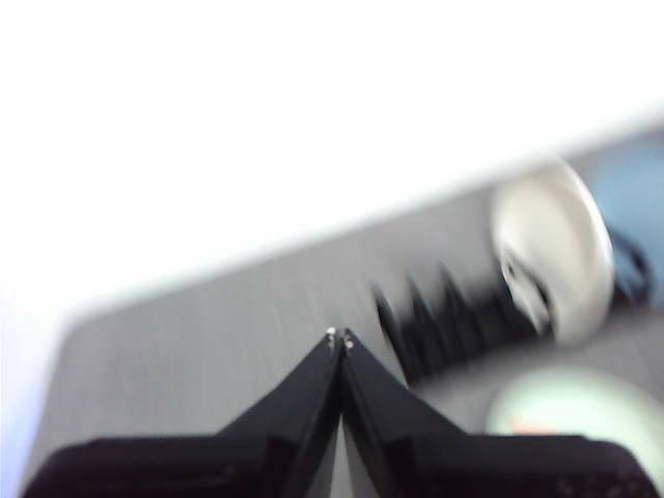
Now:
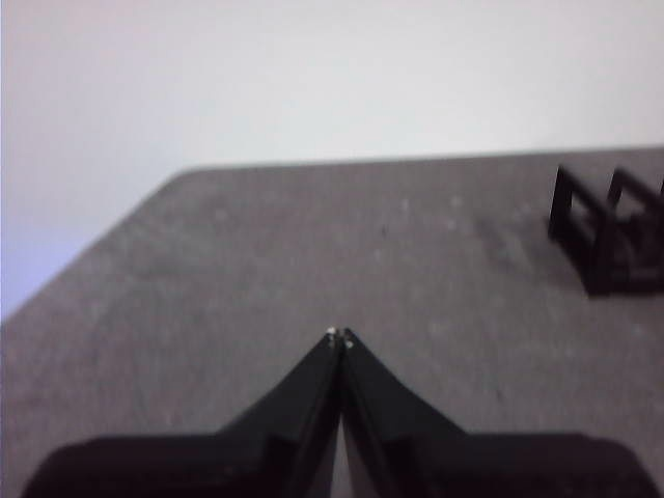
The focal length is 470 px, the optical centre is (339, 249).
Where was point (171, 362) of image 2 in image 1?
out of view
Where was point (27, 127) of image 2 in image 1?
out of view
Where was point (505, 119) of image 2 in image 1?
[335, 202]
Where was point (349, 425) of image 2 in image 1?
on the gripper
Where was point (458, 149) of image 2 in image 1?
[306, 233]
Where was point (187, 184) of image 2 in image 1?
[82, 341]
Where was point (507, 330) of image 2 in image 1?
hidden
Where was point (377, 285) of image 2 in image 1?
hidden
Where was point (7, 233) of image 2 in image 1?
out of view
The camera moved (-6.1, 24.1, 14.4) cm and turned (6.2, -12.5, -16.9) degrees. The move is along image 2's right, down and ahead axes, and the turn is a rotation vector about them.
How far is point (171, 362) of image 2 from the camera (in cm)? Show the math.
Same point in image 1: out of view, so can't triangulate
Estimated depth ≈ 36.1 cm
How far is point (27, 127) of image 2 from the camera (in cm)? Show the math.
Same point in image 1: out of view, so can't triangulate
Estimated depth ≈ 77.3 cm
